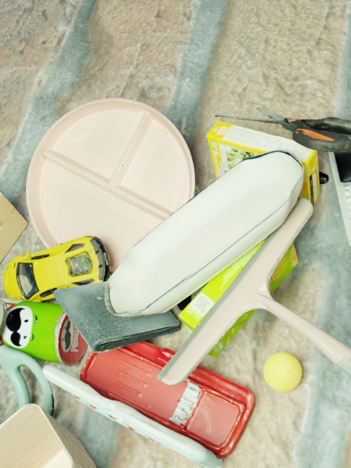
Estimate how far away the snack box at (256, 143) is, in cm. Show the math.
Opposite edges: (208, 142), (320, 172)
True span ≈ 14.6 cm
Span in pixels = √((320 − 208)² + (172 − 142)²) = 116 px
Focal length ≈ 600 px
Depth = focal length × true span / span in pixels = 600 × 14.6 / 116 = 75.5 cm
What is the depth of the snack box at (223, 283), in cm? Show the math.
Opposite edges: (296, 253), (209, 353)
True span ≈ 14.8 cm
Span in pixels = √((296 − 209)² + (353 − 253)²) = 133 px
Depth = focal length × true span / span in pixels = 600 × 14.8 / 133 = 66.8 cm
